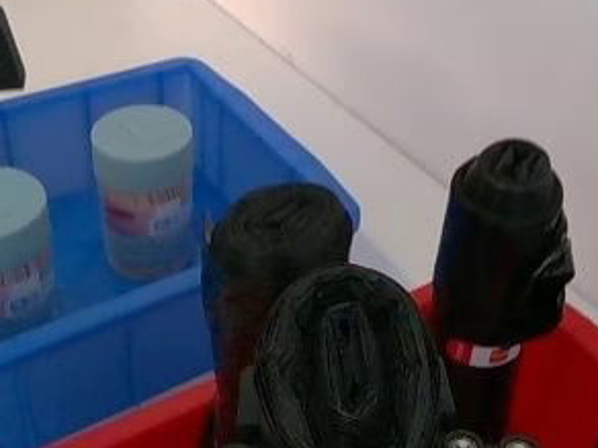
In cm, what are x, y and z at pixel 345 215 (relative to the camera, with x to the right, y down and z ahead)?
(1.4, -0.3, 23.6)

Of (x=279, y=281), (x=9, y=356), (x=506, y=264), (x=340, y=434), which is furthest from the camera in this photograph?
(x=9, y=356)

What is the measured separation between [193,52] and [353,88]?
143mm

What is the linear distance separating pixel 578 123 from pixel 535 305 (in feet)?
0.57

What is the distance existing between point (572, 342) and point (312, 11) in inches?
13.04

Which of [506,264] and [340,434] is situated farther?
[506,264]

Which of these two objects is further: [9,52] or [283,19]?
[283,19]

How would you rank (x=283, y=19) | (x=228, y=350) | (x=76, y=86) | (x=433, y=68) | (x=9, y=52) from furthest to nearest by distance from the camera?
(x=283, y=19)
(x=433, y=68)
(x=76, y=86)
(x=228, y=350)
(x=9, y=52)

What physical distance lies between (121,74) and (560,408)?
0.964 feet

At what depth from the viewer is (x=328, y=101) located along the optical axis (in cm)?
59.1

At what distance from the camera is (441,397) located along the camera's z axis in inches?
5.89

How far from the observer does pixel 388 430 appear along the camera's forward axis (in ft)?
0.48

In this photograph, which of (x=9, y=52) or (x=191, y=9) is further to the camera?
(x=191, y=9)

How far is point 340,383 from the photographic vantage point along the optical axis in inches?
5.88

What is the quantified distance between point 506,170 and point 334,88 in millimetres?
341

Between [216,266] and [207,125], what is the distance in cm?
26.1

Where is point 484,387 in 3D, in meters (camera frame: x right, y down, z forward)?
(0.069, 0.060, 0.306)

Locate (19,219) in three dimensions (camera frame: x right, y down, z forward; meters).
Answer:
(-0.118, -0.002, 0.347)

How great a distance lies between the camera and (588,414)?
338 millimetres

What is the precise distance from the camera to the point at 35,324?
1.241 feet

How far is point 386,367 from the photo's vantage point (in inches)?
5.94

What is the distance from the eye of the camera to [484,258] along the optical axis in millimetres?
267

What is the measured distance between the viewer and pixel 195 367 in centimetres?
38.3
